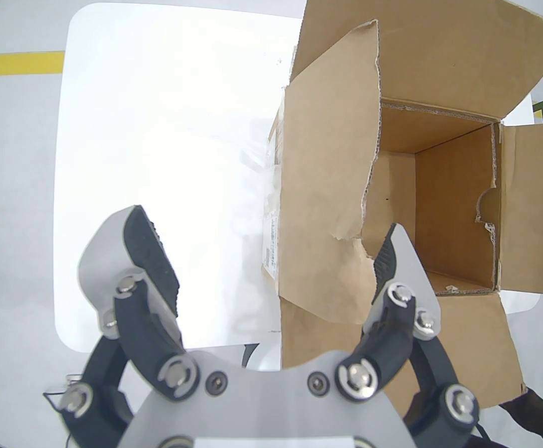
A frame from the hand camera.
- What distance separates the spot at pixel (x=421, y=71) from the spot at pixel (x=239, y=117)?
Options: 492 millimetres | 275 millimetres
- 275 millimetres
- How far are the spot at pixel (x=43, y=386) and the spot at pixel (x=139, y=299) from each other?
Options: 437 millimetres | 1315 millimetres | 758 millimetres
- 1315 millimetres
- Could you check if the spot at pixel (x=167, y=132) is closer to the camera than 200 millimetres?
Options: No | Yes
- No
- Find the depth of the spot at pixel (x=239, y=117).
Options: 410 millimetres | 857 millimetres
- 410 millimetres
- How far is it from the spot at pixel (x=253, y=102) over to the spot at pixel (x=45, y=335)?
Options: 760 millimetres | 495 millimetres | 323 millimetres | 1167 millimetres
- 1167 millimetres
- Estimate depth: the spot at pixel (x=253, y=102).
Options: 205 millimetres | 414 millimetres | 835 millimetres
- 414 millimetres
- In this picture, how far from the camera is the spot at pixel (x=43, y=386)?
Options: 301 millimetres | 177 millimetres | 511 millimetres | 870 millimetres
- 870 millimetres
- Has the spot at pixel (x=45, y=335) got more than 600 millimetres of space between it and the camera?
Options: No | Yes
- Yes
